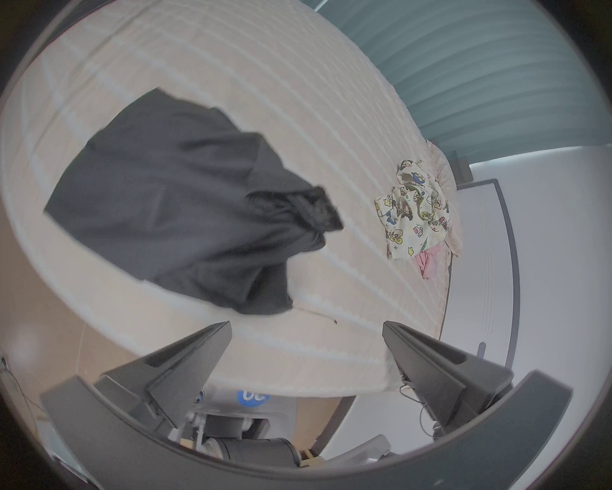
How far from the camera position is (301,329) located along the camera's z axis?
0.750 ft

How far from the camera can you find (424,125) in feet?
3.404

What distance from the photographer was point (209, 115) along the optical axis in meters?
0.142

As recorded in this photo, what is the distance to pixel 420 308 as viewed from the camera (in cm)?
52.7

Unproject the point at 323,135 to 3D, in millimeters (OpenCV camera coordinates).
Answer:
(35, -213, 284)

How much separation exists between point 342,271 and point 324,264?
0.147 ft

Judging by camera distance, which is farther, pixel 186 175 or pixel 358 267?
pixel 358 267

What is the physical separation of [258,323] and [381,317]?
0.301 meters

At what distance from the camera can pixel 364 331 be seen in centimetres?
31.7

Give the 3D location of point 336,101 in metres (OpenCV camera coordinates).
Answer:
(0.076, -0.356, 0.323)

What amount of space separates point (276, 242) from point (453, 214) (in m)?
0.977

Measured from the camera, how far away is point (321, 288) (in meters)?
0.257

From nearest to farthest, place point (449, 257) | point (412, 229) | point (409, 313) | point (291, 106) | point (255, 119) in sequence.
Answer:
point (255, 119), point (291, 106), point (412, 229), point (409, 313), point (449, 257)

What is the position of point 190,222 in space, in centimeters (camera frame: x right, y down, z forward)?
(-10.6, -2.1, 13.3)

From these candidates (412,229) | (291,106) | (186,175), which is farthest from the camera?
(412,229)

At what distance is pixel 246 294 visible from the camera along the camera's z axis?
0.562 ft

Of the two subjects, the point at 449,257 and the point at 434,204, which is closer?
the point at 434,204

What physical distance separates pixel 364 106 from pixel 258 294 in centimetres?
58.7

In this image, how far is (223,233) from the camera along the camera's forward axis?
0.148m

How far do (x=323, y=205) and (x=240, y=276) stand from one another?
11.4 cm

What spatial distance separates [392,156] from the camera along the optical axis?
463 millimetres

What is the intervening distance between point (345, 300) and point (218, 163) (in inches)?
11.14
